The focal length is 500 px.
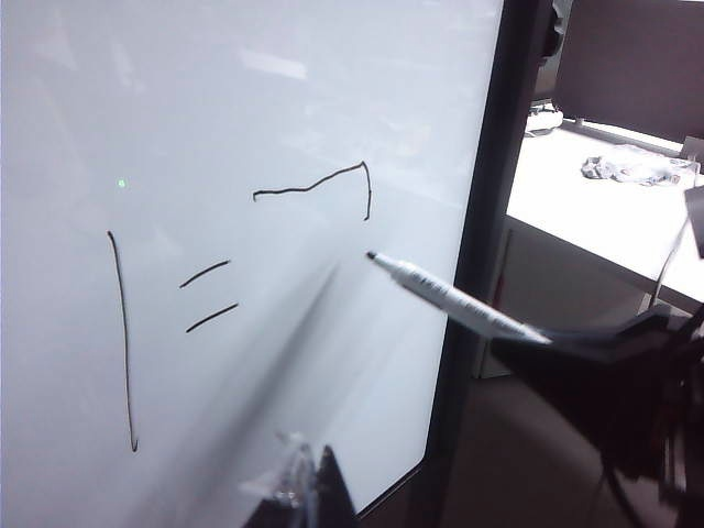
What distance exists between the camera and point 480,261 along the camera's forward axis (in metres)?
0.423

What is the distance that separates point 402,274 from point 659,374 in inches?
5.34

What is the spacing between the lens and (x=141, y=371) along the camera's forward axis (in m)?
0.248

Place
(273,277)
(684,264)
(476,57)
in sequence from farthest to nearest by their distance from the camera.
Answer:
(684,264) → (476,57) → (273,277)

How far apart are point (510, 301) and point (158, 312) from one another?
131.2 centimetres

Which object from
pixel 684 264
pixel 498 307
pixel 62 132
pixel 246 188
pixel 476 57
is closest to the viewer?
pixel 62 132

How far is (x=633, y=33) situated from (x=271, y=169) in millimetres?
1458

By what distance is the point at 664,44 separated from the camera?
1.285 metres

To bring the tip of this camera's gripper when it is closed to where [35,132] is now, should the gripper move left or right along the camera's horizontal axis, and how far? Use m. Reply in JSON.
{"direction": "left", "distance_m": 0.106}

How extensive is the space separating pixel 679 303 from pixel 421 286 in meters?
0.609

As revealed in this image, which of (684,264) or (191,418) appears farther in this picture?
(684,264)

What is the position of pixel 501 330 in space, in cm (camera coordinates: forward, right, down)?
(26.7, 7.5, 3.5)

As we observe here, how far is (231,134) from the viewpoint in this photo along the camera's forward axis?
0.754 feet

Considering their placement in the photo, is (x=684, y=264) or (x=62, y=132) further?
(x=684, y=264)

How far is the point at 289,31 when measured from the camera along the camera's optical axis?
229 mm

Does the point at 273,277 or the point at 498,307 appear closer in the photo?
the point at 273,277

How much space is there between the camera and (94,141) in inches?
7.53

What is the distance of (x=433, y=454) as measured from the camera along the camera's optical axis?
551 millimetres

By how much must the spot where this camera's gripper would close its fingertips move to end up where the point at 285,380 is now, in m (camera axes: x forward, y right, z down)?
(0.233, -0.041, 0.037)

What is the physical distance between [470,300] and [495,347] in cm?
2.9

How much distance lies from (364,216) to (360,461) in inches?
9.68

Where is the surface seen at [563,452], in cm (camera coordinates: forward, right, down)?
(136.1, 54.9, 50.8)

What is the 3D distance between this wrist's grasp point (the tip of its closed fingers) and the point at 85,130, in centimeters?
15.9

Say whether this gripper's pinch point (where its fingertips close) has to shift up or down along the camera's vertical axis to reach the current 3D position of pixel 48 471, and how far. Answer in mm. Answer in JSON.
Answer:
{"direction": "down", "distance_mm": 59}

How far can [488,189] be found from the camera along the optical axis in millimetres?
393

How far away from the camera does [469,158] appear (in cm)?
37.4

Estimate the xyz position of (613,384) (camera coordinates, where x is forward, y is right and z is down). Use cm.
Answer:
(22.5, 11.3, 5.3)
